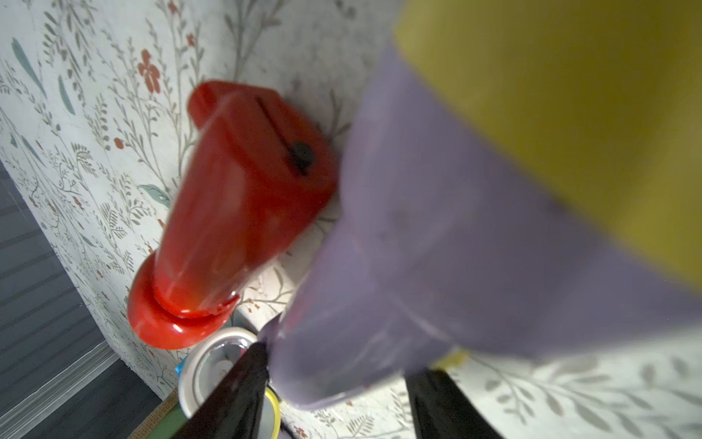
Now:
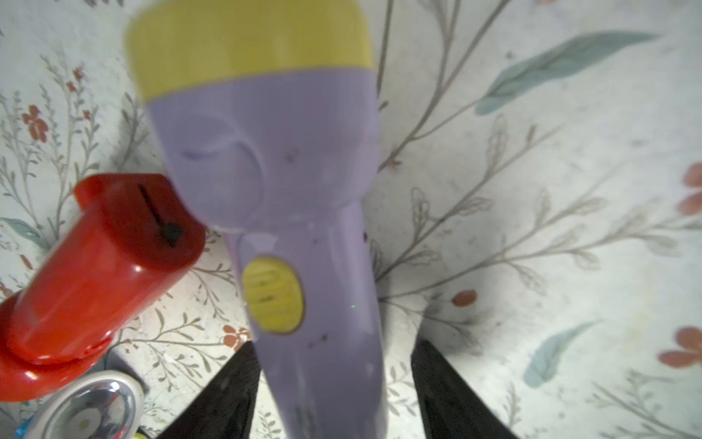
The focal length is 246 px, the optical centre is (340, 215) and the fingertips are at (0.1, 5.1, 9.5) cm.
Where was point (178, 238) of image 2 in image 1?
[311, 161]
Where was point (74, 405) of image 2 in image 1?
[214, 356]
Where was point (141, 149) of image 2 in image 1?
[249, 67]
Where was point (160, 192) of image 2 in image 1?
[279, 108]
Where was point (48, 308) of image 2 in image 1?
[180, 258]
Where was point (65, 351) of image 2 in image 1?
[201, 306]
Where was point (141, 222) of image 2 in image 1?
[266, 138]
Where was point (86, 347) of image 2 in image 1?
[218, 304]
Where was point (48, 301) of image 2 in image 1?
[180, 250]
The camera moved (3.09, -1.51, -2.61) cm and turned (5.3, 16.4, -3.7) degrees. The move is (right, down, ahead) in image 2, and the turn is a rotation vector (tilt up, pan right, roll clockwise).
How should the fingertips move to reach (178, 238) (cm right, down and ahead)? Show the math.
Match in image 1: (311, 161)
Lens distortion: small
With the camera's turn undone = (311, 161) rotated by (-5.3, -16.4, 3.7) degrees = (239, 177)
Shift in x = 239 - 178 = 61 px
Pixels from centre = 239 - 340 = -101 px
Depth = (focal length * move right - pixels from centre * move ahead) / shift = (246 * 3.09 - (-101) * (-2.61)) / 61 = (760.14 - 263.61) / 61 = 496.53 / 61 = 8.1 cm
Right of the camera = (x - centre x) * depth / focal length = (178 - 340) * 8.1 / 246 = -5.3 cm
Down from the camera = (y - centre y) * depth / focal length = (238 - 215) * 8.1 / 246 = 0.8 cm
Offset = (right, down, depth) - fingertips = (-5.3, 0.8, 8.1) - (0.1, 5.1, 9.5) = (-5.4, -4.3, -1.4) cm
Between the fingers? no
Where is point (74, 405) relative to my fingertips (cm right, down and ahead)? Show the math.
Match in image 1: (214, 356)
Lens distortion: small, but non-square pixels can throw off triangulation
Estimated depth ≈ 13.5 cm
Right of the camera ≈ -14.6 cm
Down from the camera ≈ 9.8 cm
Offset = (right, down, depth) - fingertips = (-14.6, 9.8, 13.5) - (0.1, 5.1, 9.5) = (-14.7, 4.7, 4.0) cm
Between the fingers? no
